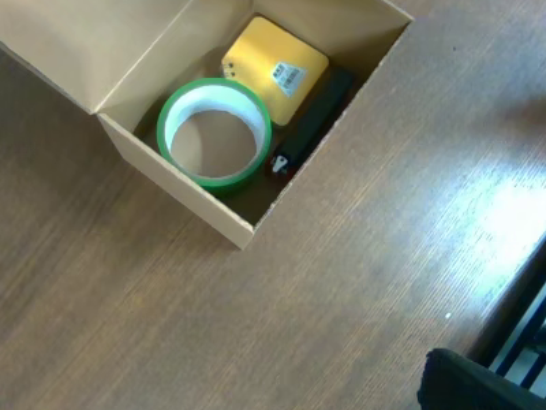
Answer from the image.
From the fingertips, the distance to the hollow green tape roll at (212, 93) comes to 0.301 m.
